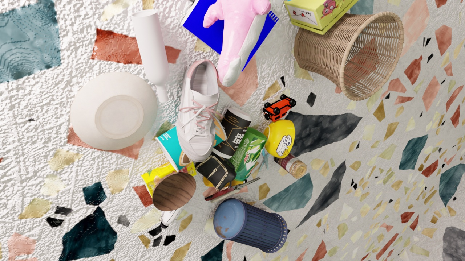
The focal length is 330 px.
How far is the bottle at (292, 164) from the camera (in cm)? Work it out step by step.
Opposite edges: (274, 157), (300, 178)
Actual size ≈ 10.8 cm
Apparent size = sqrt((300 - 274)^2 + (178 - 157)^2) = 33 px
Depth = focal length * actual size / apparent size = 330 * 10.8 / 33 = 108.0 cm
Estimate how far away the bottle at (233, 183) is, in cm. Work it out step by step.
Opposite edges: (202, 179), (246, 181)
Actual size ≈ 13.1 cm
Apparent size = sqrt((246 - 202)^2 + (181 - 179)^2) = 44 px
Depth = focal length * actual size / apparent size = 330 * 13.1 / 44 = 98.2 cm
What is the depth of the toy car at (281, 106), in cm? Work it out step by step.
Opposite edges: (264, 116), (295, 100)
Actual size ≈ 10.3 cm
Apparent size = sqrt((295 - 264)^2 + (116 - 100)^2) = 35 px
Depth = focal length * actual size / apparent size = 330 * 10.3 / 35 = 97.1 cm
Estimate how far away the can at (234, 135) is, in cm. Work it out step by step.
Opposite edges: (241, 110), (218, 156)
Actual size ≈ 13.9 cm
Apparent size = sqrt((241 - 218)^2 + (156 - 110)^2) = 51 px
Depth = focal length * actual size / apparent size = 330 * 13.9 / 51 = 89.9 cm
